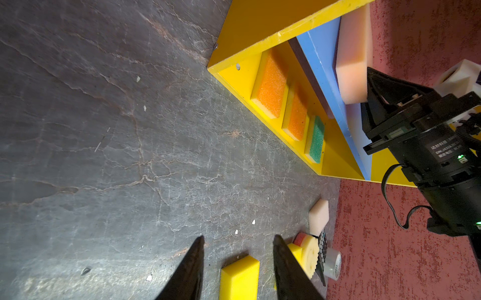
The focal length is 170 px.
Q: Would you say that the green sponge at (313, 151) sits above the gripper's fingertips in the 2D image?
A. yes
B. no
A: A
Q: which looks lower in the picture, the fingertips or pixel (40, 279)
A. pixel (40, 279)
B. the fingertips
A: A
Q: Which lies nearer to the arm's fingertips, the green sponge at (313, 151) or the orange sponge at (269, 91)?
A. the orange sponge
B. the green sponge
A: A
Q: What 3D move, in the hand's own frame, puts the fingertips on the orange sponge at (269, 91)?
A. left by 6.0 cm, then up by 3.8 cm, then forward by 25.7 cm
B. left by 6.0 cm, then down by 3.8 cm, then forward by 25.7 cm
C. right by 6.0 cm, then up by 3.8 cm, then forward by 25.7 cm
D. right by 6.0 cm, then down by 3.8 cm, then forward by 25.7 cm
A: C
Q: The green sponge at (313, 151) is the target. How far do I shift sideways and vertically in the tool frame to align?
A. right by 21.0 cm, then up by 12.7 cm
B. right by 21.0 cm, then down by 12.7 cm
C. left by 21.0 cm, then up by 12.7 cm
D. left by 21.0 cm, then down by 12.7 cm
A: B
